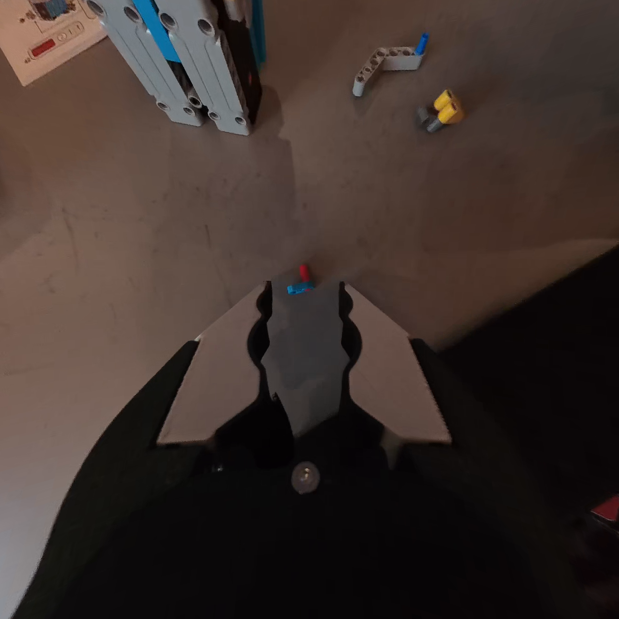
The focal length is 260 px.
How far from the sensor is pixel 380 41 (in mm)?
171

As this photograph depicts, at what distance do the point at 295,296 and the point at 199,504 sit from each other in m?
0.120

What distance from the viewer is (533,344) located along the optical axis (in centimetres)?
13.3

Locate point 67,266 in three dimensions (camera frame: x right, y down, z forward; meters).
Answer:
(-0.153, -0.027, 0.164)

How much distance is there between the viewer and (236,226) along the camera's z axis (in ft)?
0.536

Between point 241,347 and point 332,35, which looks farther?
point 332,35

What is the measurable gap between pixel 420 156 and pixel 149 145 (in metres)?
0.174

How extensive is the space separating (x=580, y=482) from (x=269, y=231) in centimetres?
20.9

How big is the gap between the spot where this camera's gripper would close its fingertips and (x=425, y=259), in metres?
0.073

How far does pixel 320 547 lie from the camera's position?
0.043 m

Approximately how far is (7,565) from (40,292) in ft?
0.522

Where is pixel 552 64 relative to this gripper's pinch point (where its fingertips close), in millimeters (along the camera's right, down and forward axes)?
(156, -142, 14)

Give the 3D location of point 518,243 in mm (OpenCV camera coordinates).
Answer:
(127, -40, 158)

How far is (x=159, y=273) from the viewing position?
6.39 inches

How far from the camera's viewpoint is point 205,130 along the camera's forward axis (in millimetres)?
169

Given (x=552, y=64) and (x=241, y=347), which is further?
(x=552, y=64)

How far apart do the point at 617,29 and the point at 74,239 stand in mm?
373

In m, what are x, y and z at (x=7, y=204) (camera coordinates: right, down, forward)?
(-0.195, -0.068, 0.168)

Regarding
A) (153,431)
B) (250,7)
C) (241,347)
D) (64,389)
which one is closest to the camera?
(153,431)

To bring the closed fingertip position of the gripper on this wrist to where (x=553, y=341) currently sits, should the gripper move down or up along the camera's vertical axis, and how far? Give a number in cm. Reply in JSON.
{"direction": "down", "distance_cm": 3.1}

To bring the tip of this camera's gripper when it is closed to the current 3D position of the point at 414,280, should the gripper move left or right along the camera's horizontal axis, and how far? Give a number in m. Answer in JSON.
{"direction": "right", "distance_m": 0.064}

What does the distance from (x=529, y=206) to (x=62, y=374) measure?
11.96 inches

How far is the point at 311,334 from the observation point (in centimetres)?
15.7

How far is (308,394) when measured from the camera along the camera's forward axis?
0.154m

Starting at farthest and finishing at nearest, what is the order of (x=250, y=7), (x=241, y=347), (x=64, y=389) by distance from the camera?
(x=64, y=389), (x=250, y=7), (x=241, y=347)

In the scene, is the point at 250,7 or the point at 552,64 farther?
the point at 552,64

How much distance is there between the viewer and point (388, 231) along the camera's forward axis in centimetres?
16.1
